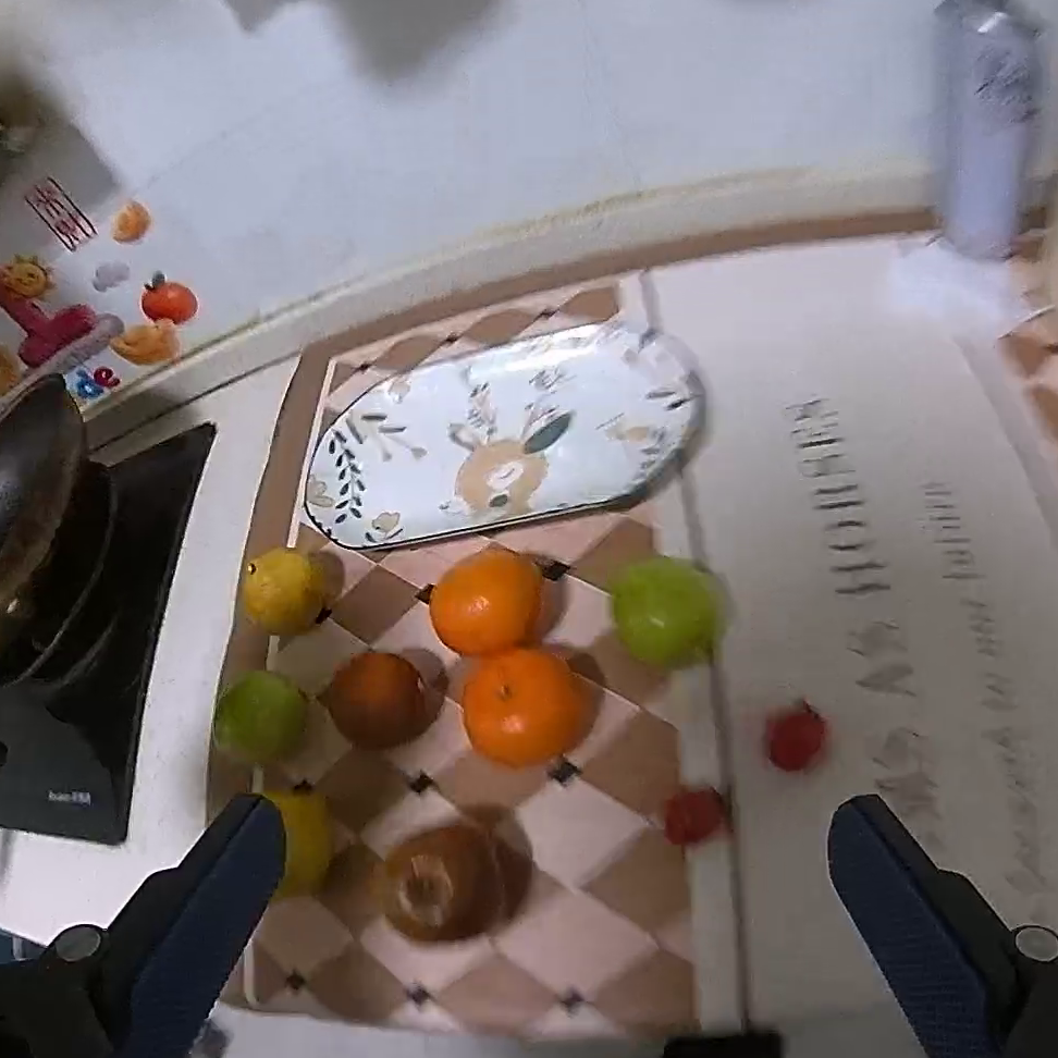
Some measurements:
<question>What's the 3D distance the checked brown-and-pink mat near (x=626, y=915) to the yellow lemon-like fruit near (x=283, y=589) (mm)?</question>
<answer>285 mm.</answer>
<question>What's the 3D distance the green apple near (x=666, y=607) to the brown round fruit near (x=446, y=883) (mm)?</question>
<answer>166 mm.</answer>
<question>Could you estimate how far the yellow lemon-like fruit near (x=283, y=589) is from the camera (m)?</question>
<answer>0.408 m.</answer>
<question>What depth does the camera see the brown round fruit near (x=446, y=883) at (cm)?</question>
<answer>28.3 cm.</answer>
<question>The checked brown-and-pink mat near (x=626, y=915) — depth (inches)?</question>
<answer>12.0 in.</answer>
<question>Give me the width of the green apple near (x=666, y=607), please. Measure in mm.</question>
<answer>56 mm.</answer>
